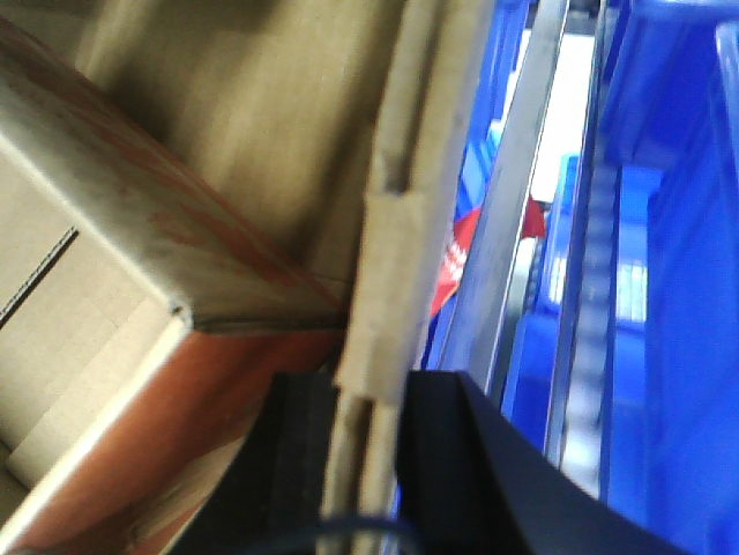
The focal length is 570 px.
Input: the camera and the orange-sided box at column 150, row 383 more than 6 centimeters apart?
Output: yep
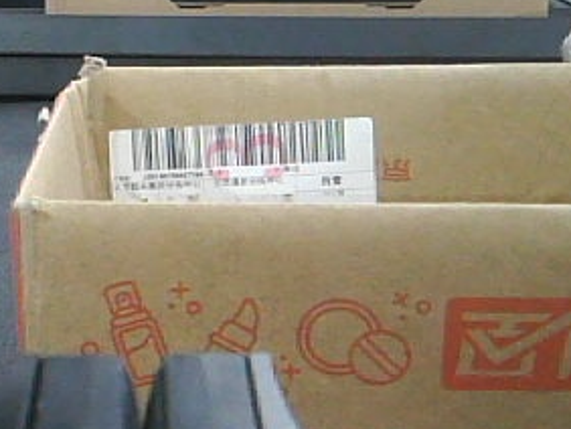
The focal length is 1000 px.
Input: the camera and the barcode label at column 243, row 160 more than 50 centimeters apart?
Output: nope
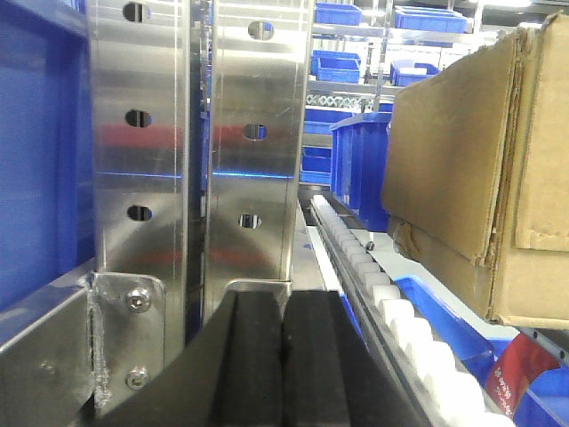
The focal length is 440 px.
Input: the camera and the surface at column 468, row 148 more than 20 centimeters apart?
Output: yep
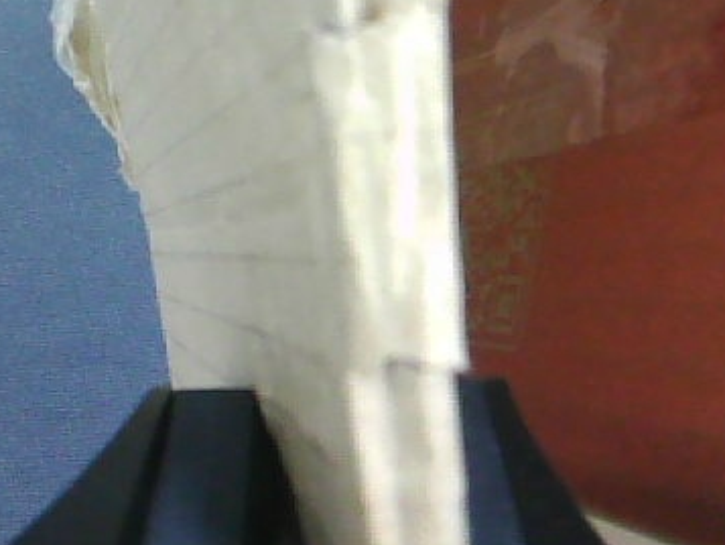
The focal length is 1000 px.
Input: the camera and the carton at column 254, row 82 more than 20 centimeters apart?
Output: nope
